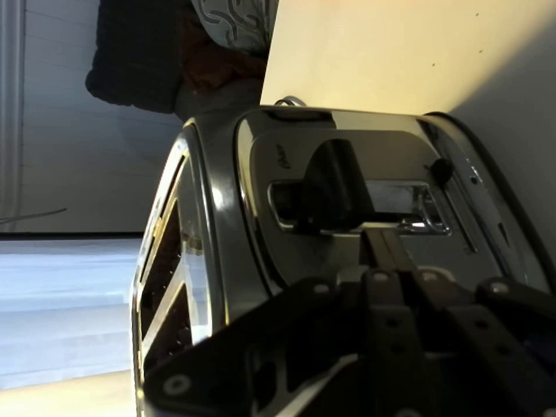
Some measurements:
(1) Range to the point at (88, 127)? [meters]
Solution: The camera is 1.80 m from the point at (88, 127).
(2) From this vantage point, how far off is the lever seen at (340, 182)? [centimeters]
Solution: It's about 18 cm away.
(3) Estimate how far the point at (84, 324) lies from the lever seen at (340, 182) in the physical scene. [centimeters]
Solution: I get 112 cm.
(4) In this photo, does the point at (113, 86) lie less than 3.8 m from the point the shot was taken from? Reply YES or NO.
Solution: YES
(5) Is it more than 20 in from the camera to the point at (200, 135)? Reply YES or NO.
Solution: NO
